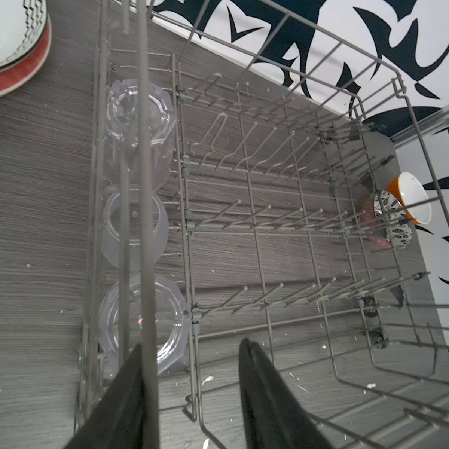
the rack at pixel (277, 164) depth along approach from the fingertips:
399 mm
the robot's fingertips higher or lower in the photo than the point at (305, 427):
higher
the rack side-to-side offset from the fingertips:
right by 158 mm
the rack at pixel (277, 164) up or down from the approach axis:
down
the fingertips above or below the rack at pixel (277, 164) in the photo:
below
